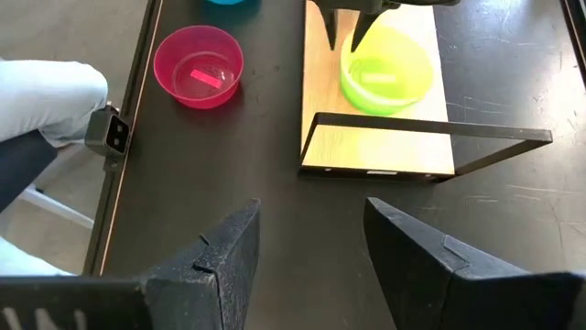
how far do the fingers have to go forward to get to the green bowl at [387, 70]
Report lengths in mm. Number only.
329
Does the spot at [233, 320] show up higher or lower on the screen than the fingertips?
lower
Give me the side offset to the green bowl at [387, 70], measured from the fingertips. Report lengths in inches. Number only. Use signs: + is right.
+5
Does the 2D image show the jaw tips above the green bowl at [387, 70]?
no
